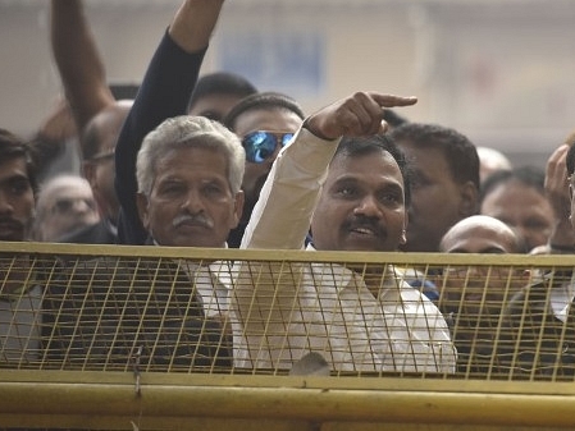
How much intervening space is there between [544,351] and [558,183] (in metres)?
4.46

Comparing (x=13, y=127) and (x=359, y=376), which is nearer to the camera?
(x=359, y=376)

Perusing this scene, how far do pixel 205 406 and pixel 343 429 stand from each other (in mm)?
283

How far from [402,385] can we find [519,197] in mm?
7046

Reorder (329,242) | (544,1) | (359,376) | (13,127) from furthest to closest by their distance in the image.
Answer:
(544,1), (13,127), (329,242), (359,376)

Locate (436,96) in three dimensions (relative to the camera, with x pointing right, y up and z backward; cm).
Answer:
(174, 140, -4627)

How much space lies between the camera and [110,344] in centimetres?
874

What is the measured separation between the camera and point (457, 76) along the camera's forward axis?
47.4m

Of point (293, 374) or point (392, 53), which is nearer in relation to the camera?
point (293, 374)

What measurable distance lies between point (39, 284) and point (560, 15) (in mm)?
39172

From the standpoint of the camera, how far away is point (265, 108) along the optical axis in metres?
12.7

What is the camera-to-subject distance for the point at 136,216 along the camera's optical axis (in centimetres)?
1176

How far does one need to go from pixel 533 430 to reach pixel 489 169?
9.25 metres

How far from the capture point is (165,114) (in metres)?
11.8

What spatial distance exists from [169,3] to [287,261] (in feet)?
121

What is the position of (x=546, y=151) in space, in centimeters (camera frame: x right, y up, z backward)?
(277, 68, -4220)

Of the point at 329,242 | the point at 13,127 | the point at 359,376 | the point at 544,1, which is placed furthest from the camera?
the point at 544,1

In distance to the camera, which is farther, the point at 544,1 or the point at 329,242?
the point at 544,1

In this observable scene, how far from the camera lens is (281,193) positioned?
9.54 meters

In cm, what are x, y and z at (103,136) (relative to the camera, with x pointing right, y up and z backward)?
(-63, 27, -1349)

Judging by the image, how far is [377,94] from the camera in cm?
937

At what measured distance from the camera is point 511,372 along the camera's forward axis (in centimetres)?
818

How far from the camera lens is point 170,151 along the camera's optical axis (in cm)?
1126
